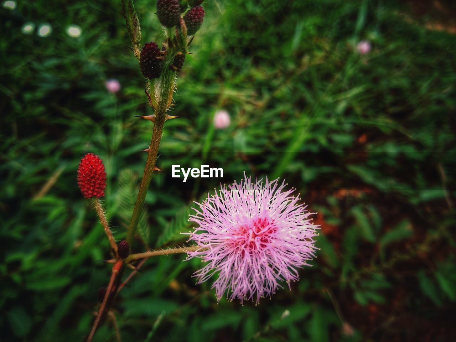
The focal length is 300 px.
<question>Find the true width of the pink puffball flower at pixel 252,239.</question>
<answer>23 millimeters</answer>
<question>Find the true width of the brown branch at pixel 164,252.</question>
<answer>1 millimeter</answer>
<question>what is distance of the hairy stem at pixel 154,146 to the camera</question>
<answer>46 millimeters</answer>
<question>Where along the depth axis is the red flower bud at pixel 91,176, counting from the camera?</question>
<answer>47 millimeters</answer>
